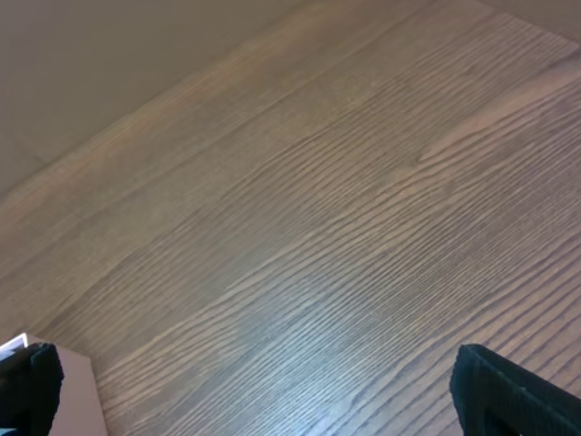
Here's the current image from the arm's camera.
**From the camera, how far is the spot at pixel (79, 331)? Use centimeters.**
The depth is 46.6 centimeters.

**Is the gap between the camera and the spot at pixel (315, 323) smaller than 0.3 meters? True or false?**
false

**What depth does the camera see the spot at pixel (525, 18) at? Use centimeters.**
I'd say 58.3 centimeters.

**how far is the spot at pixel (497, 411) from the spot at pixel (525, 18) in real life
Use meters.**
Somewhere around 0.648 meters.

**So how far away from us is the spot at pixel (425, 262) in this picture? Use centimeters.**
43.3 centimeters, roughly.

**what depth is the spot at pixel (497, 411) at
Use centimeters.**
About 8.2 centimeters.

